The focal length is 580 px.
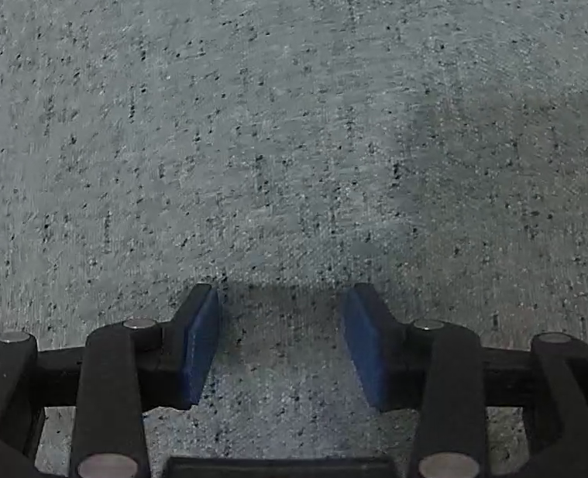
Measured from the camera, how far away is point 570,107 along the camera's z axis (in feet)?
0.477

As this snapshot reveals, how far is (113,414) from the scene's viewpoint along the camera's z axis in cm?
7.5

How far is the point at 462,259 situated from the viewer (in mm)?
142

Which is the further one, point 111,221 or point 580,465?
point 111,221

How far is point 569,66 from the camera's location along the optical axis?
14.8cm

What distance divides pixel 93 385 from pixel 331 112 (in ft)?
0.320

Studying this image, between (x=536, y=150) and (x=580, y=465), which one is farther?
(x=536, y=150)

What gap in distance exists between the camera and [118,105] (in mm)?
159

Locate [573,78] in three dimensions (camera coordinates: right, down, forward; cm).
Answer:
(7.9, -4.3, 14.7)

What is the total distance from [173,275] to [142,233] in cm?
1.4

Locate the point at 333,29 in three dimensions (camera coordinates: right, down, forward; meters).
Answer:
(0.011, -0.059, 0.157)

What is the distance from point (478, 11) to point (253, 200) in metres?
0.084

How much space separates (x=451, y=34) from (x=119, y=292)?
0.116 meters

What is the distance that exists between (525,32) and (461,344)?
0.101 m

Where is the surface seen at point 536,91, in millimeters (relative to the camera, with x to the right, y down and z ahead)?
(67, -39, 147)

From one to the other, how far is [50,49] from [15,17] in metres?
0.022

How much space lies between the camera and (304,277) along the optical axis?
0.148 m

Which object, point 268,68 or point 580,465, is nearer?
point 580,465

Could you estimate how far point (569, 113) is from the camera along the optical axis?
0.145 meters

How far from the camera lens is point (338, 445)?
0.470ft

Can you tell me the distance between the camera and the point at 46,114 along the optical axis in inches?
6.33
